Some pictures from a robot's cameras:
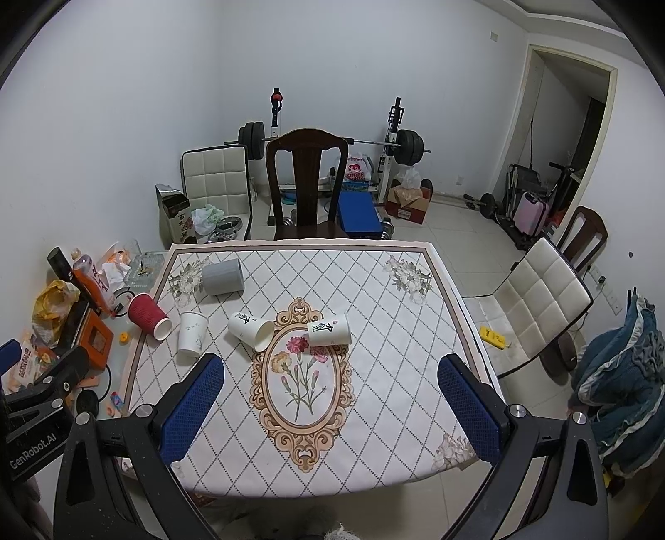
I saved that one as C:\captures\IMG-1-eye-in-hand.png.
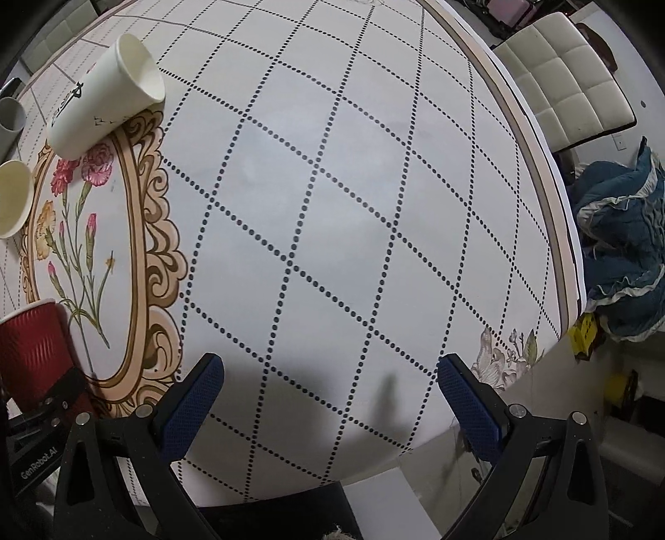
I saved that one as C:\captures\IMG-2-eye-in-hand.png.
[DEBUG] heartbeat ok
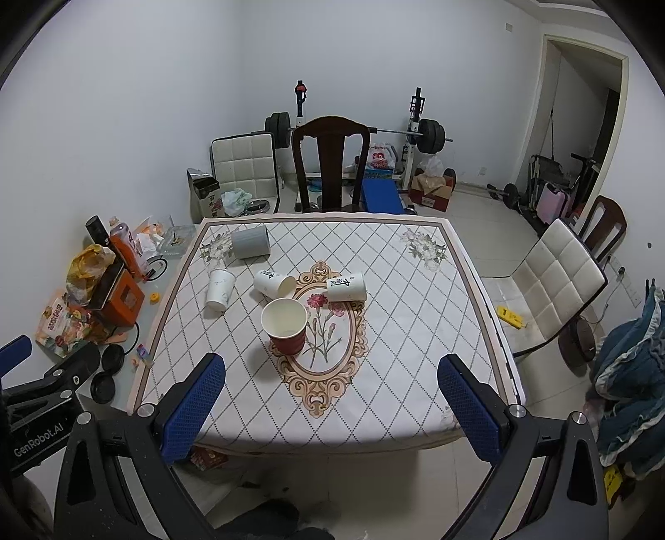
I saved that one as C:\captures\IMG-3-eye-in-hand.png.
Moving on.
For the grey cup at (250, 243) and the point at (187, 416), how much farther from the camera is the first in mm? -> approx. 595 mm
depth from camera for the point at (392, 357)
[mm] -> approx. 521 mm
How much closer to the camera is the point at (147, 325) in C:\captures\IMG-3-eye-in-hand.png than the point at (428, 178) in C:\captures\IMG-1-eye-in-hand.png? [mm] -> 1915 mm
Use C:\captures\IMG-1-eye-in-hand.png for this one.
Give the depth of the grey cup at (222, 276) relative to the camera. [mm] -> approx. 593 mm
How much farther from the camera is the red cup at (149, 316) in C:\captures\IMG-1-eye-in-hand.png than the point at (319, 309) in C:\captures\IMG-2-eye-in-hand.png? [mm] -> 342 mm
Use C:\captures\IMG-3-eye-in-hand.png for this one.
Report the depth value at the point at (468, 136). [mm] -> approx. 2072 mm
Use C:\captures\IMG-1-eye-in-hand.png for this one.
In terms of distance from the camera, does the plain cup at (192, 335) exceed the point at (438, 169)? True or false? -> false
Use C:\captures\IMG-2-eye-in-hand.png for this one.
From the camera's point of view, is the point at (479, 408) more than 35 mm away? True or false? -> true
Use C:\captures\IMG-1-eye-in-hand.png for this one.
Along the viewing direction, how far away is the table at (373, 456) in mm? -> approx. 401 mm
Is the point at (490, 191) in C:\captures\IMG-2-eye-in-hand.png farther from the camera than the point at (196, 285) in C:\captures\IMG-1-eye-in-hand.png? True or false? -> false
